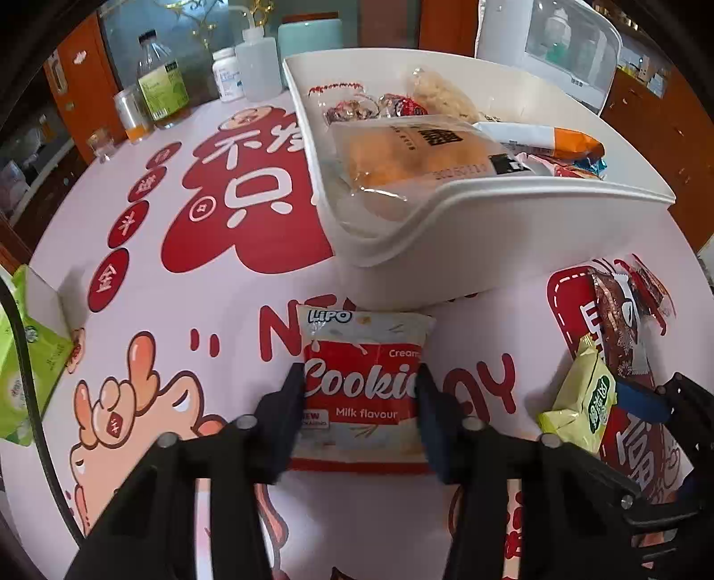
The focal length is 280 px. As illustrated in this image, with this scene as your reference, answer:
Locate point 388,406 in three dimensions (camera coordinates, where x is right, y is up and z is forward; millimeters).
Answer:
(13, -42, 104)

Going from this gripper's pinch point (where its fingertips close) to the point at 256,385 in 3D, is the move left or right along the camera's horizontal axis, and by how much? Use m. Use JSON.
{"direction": "left", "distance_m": 0.048}

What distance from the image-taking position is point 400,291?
0.379 ft

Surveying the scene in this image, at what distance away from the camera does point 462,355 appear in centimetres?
13.1

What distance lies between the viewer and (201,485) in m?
0.098

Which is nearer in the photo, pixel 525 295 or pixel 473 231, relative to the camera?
pixel 473 231

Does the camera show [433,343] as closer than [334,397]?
No

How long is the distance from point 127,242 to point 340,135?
0.674ft

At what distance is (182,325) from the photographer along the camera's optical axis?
5.54 inches

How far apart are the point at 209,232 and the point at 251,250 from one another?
4.4 centimetres

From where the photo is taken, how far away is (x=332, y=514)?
95mm

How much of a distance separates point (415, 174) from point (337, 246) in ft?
0.140

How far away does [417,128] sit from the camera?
10.9cm

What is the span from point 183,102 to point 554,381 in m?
0.575

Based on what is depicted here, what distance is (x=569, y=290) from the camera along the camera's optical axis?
5.87 inches

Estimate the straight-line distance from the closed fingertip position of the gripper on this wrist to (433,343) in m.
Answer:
0.043

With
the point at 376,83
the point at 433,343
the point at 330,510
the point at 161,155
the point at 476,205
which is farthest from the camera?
the point at 161,155

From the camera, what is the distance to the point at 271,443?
0.237 ft

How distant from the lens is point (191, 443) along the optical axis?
0.069 metres

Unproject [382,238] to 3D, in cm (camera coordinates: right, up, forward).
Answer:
(0.8, 1.9, 7.9)

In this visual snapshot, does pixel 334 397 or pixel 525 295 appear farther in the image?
pixel 525 295

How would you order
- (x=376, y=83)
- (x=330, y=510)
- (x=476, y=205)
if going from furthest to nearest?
(x=376, y=83) → (x=330, y=510) → (x=476, y=205)

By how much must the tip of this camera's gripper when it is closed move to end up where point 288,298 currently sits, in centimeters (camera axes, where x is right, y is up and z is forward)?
(-3.7, 3.7, 1.8)

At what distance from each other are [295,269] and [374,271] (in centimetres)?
7.6

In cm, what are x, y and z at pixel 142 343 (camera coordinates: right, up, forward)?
(-13.5, -2.6, 13.4)

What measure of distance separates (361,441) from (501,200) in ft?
0.334

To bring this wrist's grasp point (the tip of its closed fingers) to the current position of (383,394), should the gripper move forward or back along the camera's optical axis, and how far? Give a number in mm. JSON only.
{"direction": "back", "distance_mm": 25}
